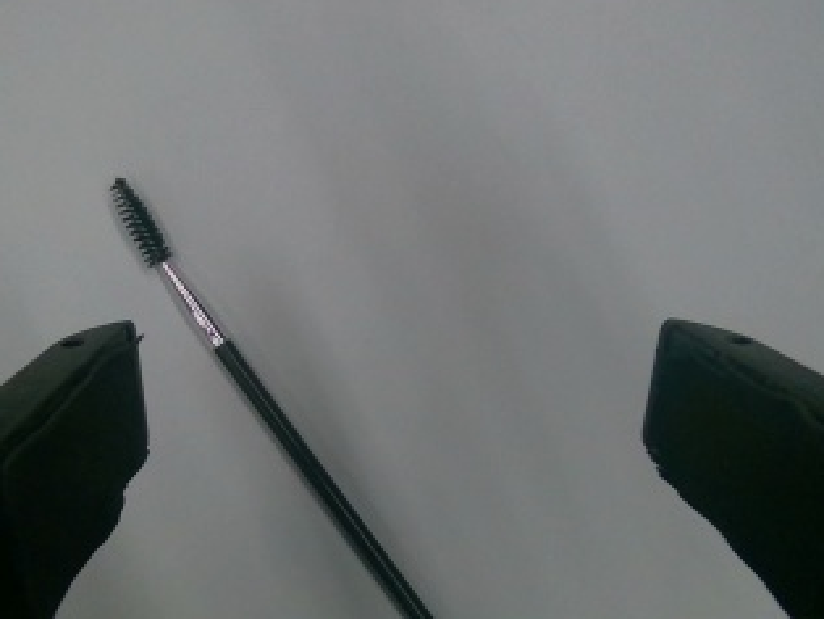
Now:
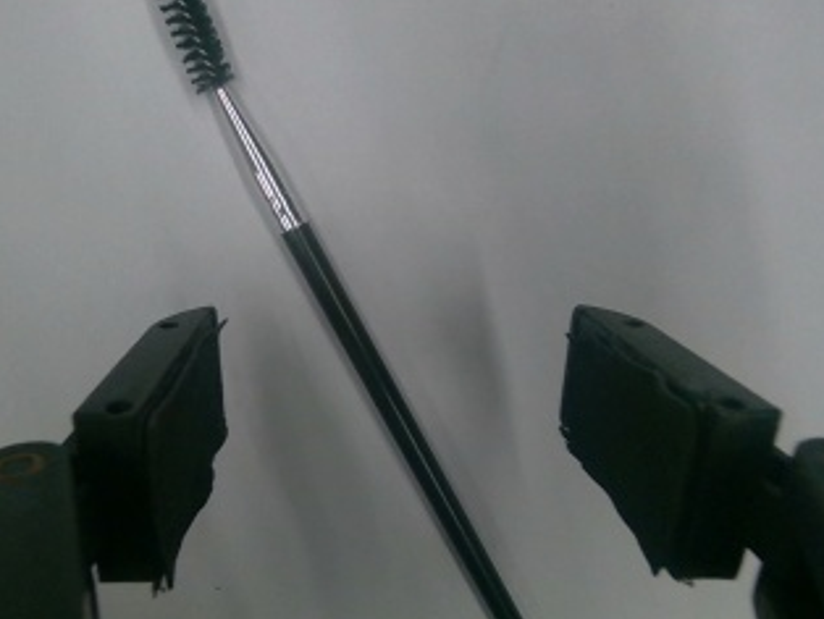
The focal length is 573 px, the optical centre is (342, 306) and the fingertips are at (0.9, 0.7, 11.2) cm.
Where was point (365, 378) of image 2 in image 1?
[290, 452]
